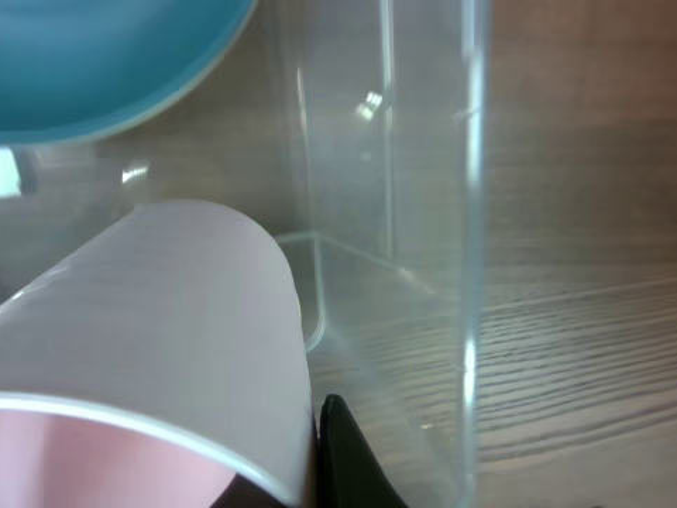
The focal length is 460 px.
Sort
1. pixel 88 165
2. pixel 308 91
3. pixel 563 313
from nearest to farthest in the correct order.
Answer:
pixel 88 165 < pixel 308 91 < pixel 563 313

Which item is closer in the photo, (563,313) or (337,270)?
(337,270)

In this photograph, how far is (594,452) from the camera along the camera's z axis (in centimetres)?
39.6

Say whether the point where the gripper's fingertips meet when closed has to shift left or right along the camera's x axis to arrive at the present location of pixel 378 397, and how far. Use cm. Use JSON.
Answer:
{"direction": "right", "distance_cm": 3.2}

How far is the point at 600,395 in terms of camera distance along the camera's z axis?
37.8 centimetres

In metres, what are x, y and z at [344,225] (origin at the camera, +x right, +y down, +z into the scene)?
(0.003, -0.017, 0.268)

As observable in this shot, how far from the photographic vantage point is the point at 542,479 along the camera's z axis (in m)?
0.38

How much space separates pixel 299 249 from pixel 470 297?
124mm

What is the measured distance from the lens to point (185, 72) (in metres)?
0.16

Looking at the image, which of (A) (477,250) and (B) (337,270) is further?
(A) (477,250)

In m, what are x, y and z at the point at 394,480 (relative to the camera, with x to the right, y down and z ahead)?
(0.040, 0.165, 0.334)

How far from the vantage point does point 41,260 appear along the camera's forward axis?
221 mm

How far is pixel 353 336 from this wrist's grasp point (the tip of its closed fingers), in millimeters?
196

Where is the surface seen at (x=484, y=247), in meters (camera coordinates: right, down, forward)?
(0.095, -0.004, 0.303)

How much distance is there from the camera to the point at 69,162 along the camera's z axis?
214mm

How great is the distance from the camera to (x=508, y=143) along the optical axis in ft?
0.95

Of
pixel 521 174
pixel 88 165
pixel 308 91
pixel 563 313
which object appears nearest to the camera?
pixel 88 165

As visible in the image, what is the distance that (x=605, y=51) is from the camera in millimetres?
294

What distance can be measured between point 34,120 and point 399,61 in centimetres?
18.1

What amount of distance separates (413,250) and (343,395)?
10.5cm

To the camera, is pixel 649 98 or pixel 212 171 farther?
pixel 649 98

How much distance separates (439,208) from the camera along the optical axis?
0.935ft

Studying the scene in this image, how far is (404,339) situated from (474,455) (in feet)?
0.41

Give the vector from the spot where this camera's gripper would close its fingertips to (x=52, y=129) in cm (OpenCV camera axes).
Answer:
(-9.6, -7.8, 6.1)

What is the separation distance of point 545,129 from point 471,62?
68mm

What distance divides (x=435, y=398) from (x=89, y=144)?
0.875ft

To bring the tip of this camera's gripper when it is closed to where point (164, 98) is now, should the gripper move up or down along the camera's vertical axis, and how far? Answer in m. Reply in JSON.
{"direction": "up", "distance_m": 0.091}
